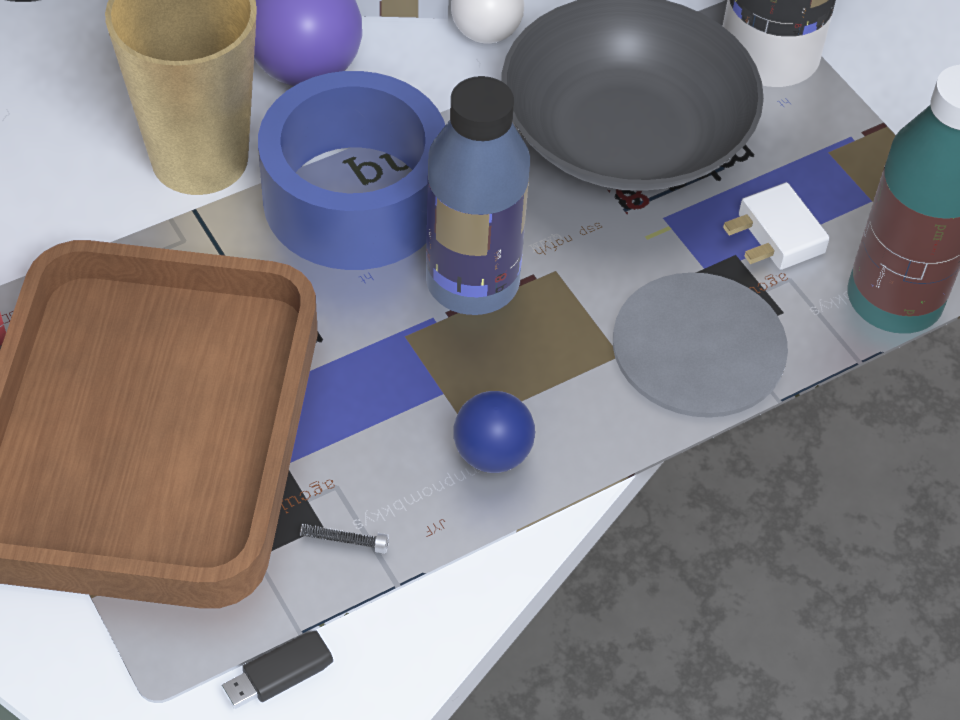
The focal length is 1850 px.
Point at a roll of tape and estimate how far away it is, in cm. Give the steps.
Location: (341, 125)
Edge pixels: (329, 267), (361, 71)
Apparent size = √((361 - 329)² + (267 - 71)²) = 199 px
Physical size ≈ 11.0 cm
Distance from the camera = focal length × physical size / apparent size = 1850 × 11.0 / 199 = 102.3 cm
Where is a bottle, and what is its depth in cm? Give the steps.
Location: (476, 200)
Edge pixels: (427, 194), (526, 196)
Apparent size = √((526 - 427)² + (196 - 194)²) = 99 px
Physical size ≈ 4.9 cm
Distance from the camera = focal length × physical size / apparent size = 1850 × 4.9 / 99 = 91.6 cm
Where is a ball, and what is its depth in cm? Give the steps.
Location: (494, 431)
Edge pixels: (453, 432), (534, 432)
Apparent size = 534 - 453 = 81 px
Physical size ≈ 3.9 cm
Distance from the camera = focal length × physical size / apparent size = 1850 × 3.9 / 81 = 89.1 cm
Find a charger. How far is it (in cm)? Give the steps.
Location: (779, 227)
Edge pixels: (749, 196), (799, 262)
Apparent size = √((799 - 749)² + (262 - 196)²) = 83 px
Physical size ≈ 4.6 cm
Distance from the camera = focal length × physical size / apparent size = 1850 × 4.6 / 83 = 102.5 cm
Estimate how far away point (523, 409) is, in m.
0.888
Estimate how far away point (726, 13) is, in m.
1.062
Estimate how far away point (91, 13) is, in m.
1.088
